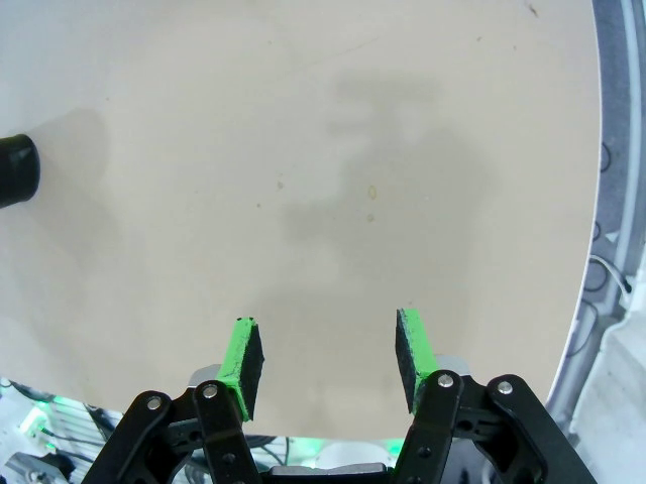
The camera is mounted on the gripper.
how much farther the surface at (x=160, y=278) is than the surface at (x=250, y=75): 66 mm.
depth at the surface at (x=534, y=406): 80 mm.
the surface at (x=193, y=169) camera depth: 306 mm.
the surface at (x=220, y=319) z distance from camera: 352 mm.
true distance the surface at (x=250, y=75) to the surface at (x=578, y=270): 366 mm.
far object the surface at (x=28, y=365) vs the surface at (x=578, y=270): The surface at (x=28, y=365).
line length the surface at (x=28, y=365) to the surface at (x=220, y=319): 376 mm.
the surface at (x=534, y=406) → the surface at (x=160, y=278) length: 343 mm.
